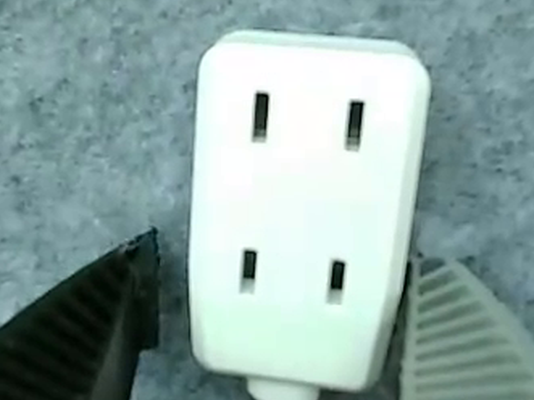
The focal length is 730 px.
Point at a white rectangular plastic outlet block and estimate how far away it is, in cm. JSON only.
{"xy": [308, 118], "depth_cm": 9.9}
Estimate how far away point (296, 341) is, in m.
0.107
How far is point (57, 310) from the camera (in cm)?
10.3
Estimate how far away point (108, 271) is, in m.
0.111
